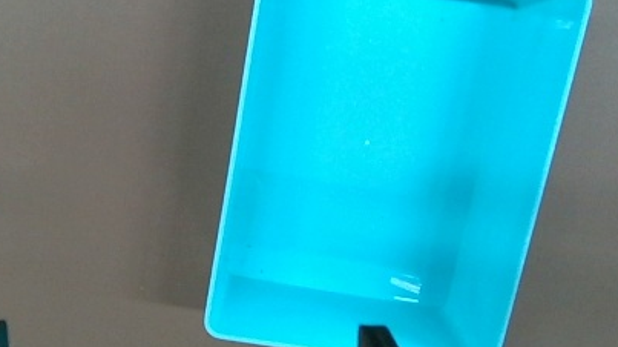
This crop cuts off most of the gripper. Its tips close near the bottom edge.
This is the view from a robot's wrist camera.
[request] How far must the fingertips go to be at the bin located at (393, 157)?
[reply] around 16.7 in
